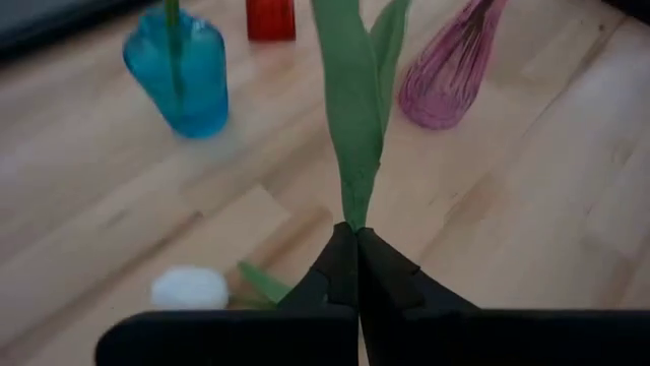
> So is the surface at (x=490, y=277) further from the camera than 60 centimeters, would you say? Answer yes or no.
no
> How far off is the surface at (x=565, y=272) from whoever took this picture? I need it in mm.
269 millimeters
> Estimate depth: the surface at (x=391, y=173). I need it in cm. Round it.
29 centimeters
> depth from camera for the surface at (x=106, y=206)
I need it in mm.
255 millimeters
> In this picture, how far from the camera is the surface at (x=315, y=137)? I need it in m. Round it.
0.30 meters
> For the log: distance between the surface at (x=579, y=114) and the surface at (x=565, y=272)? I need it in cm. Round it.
19 centimeters
